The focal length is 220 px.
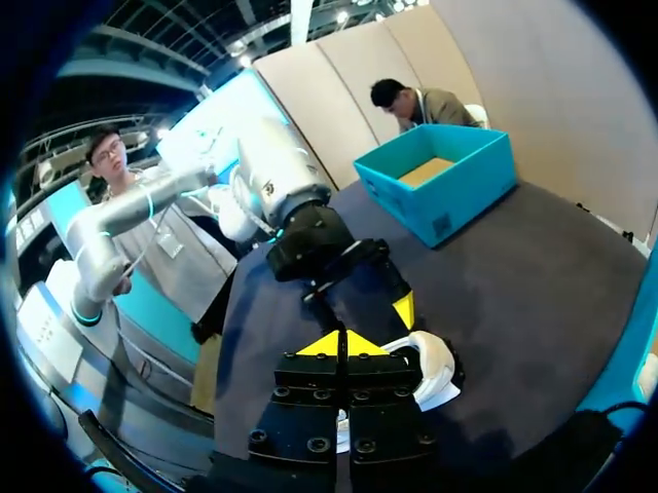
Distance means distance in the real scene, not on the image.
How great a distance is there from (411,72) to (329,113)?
3.533 feet

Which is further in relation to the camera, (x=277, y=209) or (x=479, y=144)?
(x=479, y=144)

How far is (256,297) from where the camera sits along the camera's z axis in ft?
2.105

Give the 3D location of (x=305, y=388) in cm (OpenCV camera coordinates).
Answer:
(-1.5, 5.3, 7.1)

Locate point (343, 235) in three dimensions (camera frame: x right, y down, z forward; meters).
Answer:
(0.000, -0.020, 0.251)

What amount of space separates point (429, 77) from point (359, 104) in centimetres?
82.1

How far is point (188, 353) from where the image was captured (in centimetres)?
185.7

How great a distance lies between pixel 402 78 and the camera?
1659 mm

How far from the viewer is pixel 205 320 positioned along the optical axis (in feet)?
2.666

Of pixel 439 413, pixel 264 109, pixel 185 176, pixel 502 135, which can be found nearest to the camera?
pixel 439 413

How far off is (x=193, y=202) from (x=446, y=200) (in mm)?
676

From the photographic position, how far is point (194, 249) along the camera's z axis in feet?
2.603

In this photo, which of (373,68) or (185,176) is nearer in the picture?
(185,176)

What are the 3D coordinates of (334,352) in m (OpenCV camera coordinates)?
(-0.004, 0.045, 0.090)

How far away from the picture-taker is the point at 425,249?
1.418 feet

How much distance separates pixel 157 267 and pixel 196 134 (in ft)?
4.152

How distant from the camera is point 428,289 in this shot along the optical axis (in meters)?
0.360

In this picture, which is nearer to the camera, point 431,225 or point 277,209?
point 277,209

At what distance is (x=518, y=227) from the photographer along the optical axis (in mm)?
326

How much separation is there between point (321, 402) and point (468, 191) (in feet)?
1.425

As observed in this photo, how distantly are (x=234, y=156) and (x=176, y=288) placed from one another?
1.205 meters

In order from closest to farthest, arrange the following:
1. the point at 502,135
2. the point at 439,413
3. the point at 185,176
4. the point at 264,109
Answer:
1. the point at 439,413
2. the point at 502,135
3. the point at 185,176
4. the point at 264,109

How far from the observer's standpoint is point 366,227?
60.3cm
